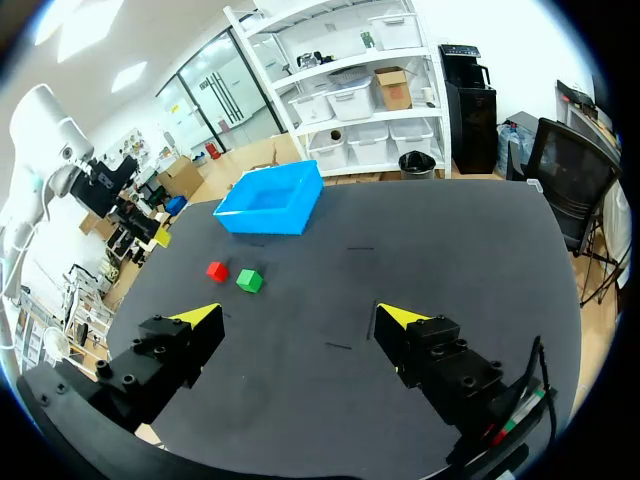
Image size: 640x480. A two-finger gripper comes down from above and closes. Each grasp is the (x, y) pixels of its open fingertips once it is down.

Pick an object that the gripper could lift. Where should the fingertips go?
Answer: [[239, 299], [263, 266]]

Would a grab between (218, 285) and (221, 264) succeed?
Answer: Yes

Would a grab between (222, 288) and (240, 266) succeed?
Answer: No

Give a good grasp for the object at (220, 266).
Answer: [[211, 283], [227, 263]]

